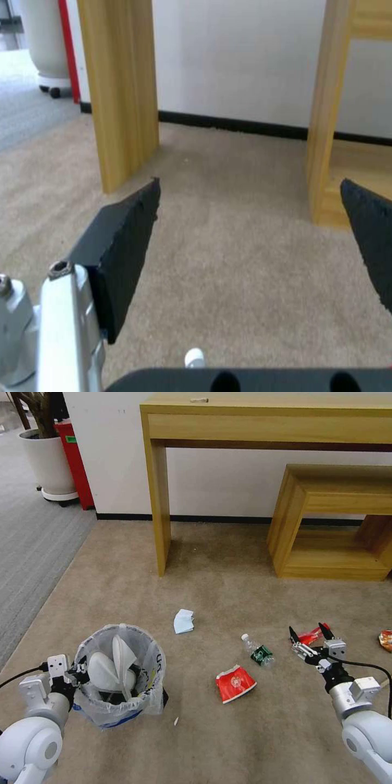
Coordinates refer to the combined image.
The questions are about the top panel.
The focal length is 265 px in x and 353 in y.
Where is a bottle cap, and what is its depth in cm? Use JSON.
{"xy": [194, 358], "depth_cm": 42.5}
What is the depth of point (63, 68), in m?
1.668
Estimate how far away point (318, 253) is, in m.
0.680
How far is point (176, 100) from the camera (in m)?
1.369
